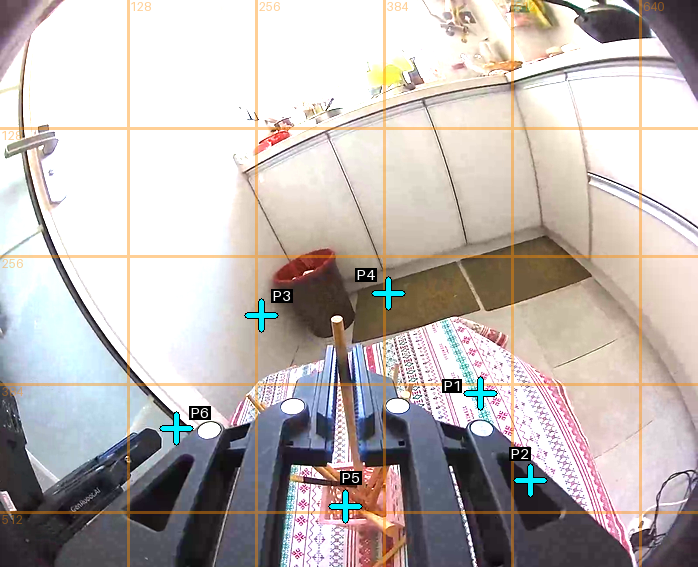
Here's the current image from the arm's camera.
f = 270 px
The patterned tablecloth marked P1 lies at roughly 36.3 cm from the camera.
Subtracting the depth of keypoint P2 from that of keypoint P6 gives 35.7 cm.
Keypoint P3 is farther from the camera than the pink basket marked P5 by 71.0 cm.
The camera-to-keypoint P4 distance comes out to 120.5 cm.
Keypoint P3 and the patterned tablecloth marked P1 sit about 79.1 cm from each other.
